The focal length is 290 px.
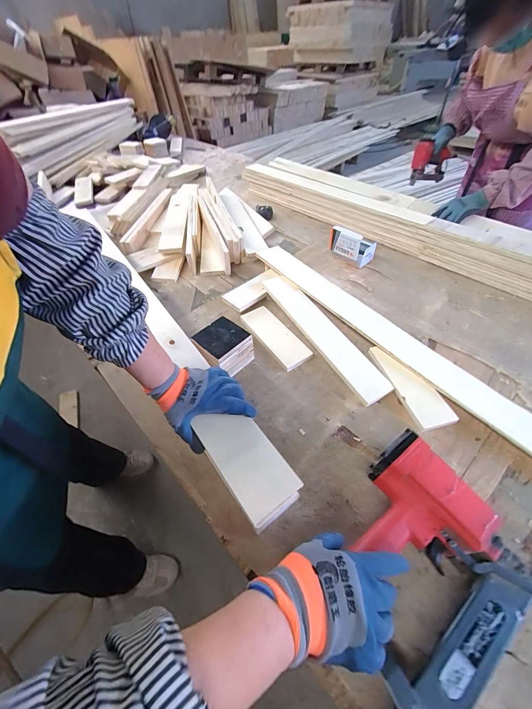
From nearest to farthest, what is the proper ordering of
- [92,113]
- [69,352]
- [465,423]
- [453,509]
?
[453,509]
[465,423]
[69,352]
[92,113]

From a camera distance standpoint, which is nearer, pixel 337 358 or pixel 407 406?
pixel 407 406

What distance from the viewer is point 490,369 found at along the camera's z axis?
58.7 cm

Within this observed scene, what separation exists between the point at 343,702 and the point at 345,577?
16.4cm

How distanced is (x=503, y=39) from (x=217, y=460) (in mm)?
999

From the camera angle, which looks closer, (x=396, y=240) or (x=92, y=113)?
(x=396, y=240)

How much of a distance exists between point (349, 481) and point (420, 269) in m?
0.661

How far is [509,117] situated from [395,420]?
931 millimetres

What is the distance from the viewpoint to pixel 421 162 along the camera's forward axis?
0.983 m

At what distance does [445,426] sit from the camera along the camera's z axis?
1.661 ft

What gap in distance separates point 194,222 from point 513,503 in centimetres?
106.2

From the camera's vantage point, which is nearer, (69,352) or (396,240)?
(396,240)

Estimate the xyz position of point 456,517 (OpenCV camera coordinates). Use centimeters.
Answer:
(24.1, 20.7, 36.2)

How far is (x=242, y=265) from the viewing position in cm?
89.0

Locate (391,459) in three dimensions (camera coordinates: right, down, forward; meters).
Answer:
(0.180, 0.150, 0.408)

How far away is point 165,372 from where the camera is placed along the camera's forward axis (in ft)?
1.389

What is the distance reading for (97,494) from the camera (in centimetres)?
104.6

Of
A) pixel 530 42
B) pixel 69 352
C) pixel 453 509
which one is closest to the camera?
pixel 453 509

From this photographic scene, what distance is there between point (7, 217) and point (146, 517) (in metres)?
1.063

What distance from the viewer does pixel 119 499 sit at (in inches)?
41.33

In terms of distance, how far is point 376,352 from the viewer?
61.4cm

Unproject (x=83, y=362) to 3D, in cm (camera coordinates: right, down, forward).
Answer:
(-94.4, 4.1, 147.8)

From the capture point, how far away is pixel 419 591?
1.204 feet
